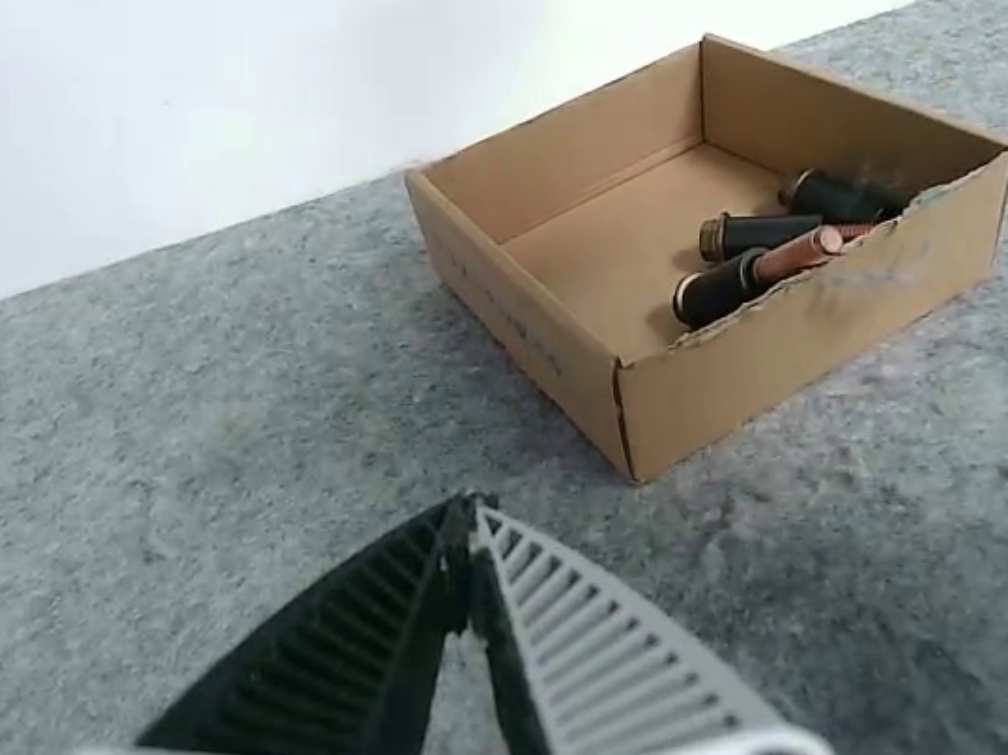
The estimated width of the cardboard box near 561,221 is 16.0 cm.
The camera is separated from the cardboard box near 561,221 by 37.1 cm.
